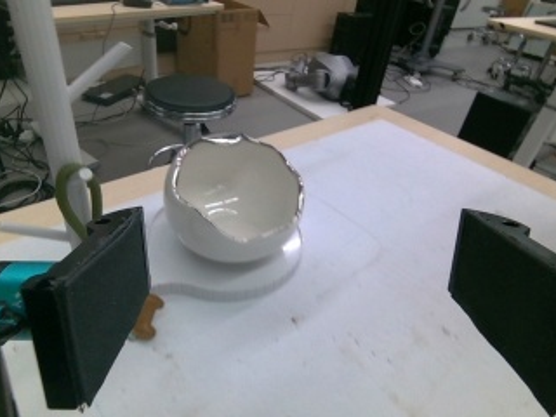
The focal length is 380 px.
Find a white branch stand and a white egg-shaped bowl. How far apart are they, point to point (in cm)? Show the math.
White branch stand: at (49, 105), depth: about 22.1 cm
White egg-shaped bowl: at (233, 204), depth: about 40.6 cm
Offset across the image: about 11.0 cm
Depth offset = 40.6 - 22.1 = 18.5 cm
Distance = sqrt(offset across the image^2 + depth offset^2) = sqrt(11.0^2 + 18.5^2) = 21.5 cm
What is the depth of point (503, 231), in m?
0.08
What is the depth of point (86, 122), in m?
2.02
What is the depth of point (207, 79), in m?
1.43
